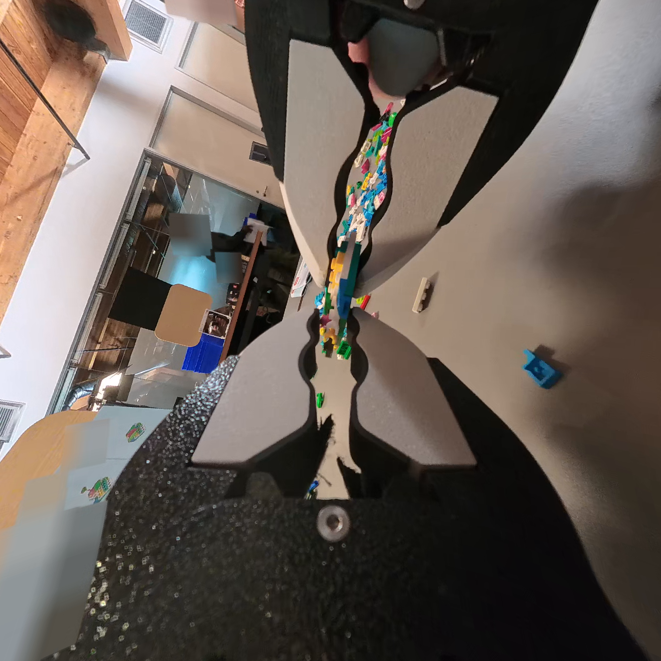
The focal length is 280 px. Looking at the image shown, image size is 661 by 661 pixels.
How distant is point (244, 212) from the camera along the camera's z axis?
395.5cm

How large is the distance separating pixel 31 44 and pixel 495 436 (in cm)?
506.0

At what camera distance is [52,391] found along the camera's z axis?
10.187 ft

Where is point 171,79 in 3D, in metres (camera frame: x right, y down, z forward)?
(-2.075, -3.277, 3.614)

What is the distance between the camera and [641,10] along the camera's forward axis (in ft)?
0.378

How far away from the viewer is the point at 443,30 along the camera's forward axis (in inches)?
2.96

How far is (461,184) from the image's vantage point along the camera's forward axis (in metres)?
0.098

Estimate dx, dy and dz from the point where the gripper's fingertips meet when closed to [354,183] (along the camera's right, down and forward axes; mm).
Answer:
(39, -230, 307)

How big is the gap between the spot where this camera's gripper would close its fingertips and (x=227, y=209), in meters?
4.349

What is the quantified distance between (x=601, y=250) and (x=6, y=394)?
461.6 centimetres

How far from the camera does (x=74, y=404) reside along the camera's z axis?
3.601m

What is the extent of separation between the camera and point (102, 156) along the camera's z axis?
3.324 m

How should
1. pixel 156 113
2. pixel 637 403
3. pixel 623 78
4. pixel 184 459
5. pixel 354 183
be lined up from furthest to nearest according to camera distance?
pixel 156 113
pixel 354 183
pixel 623 78
pixel 637 403
pixel 184 459

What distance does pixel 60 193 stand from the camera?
316.4 cm

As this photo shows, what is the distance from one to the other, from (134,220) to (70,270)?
927mm

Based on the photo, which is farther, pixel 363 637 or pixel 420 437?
pixel 420 437

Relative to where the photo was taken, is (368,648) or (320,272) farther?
(320,272)

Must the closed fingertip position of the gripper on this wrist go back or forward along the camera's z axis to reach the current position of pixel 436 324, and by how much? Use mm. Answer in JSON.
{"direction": "forward", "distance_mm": 34}

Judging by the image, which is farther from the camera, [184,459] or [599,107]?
[599,107]

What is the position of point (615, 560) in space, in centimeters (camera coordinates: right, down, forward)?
(8.2, 6.6, 8.0)

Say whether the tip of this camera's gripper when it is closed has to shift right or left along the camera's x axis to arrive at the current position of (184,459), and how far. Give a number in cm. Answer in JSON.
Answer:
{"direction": "left", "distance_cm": 3.4}

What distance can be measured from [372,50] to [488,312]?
0.121m

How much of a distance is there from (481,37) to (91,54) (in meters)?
5.300

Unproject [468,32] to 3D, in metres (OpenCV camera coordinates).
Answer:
(0.037, -0.079, 0.073)

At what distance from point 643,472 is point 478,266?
0.110 metres

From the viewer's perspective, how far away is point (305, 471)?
263 millimetres

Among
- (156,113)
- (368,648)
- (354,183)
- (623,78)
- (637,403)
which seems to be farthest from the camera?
(156,113)
